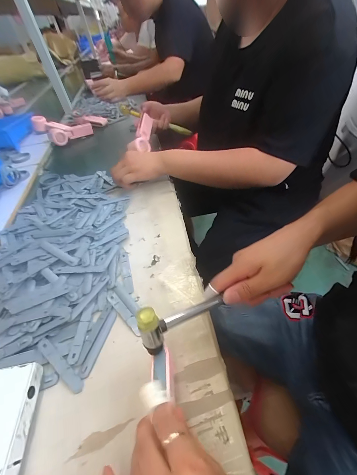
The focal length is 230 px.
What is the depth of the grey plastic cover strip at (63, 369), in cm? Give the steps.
Opposite edges: (39, 341), (80, 391)
Physical span ≈ 9.1 cm
Span in the image = sqrt((80 - 39)^2 + (391 - 341)^2) = 65 px
Depth = focal length * physical span / span in the image = 230 * 9.1 / 65 = 32.2 cm
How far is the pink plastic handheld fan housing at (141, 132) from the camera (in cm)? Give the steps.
Opposite edges: (145, 113), (129, 149)
Physical span ≈ 12.5 cm
Span in the image = sqrt((145 - 129)^2 + (149 - 113)^2) = 39 px
Depth = focal length * physical span / span in the image = 230 * 12.5 / 39 = 73.7 cm
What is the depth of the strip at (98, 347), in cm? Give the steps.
Opposite edges: (112, 308), (80, 377)
Physical span ≈ 11.4 cm
Span in the image = sqrt((112 - 80)^2 + (377 - 308)^2) = 76 px
Depth = focal length * physical span / span in the image = 230 * 11.4 / 76 = 34.5 cm
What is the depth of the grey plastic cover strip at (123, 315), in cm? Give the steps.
Opposite edges: (107, 294), (139, 333)
Physical span ≈ 8.1 cm
Span in the image = sqrt((139 - 107)^2 + (333 - 294)^2) = 50 px
Depth = focal length * physical span / span in the image = 230 * 8.1 / 50 = 37.3 cm
